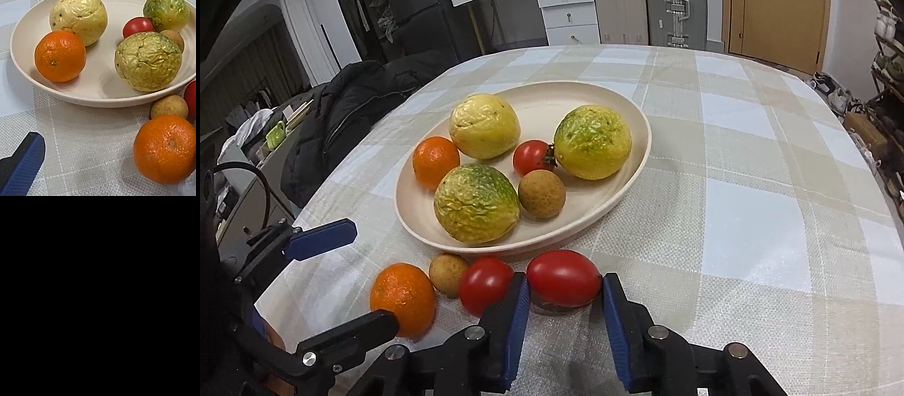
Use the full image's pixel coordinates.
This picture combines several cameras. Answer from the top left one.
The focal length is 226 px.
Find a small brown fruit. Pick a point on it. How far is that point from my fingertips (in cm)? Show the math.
Where the fingertips would meet: pixel (121, 133), depth ~ 13.1 cm
Small brown fruit: pixel (169, 107), depth ~ 14.1 cm
Ahead = object depth - fingertip depth = 14.1 - 13.1 = 1.0 cm
Right of the fingertips ~ 3.1 cm
Down from the fingertips ~ -1.4 cm
Total distance = sqrt(ahead**2 + right**2 + down**2) = sqrt(1.0**2 + 3.1**2 + (-1.4)**2) = 3.5 cm
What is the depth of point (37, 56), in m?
0.164
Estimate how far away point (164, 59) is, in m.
0.149
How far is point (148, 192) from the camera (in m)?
0.123
